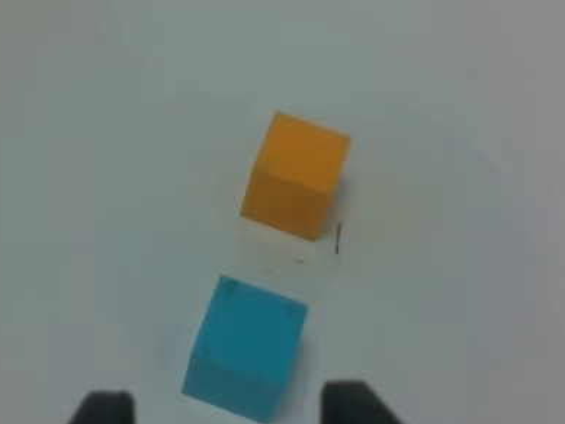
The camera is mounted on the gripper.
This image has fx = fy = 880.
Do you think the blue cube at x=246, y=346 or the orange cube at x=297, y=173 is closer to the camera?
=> The blue cube.
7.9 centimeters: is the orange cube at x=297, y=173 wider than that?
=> No.
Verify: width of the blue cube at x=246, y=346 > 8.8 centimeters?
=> No.
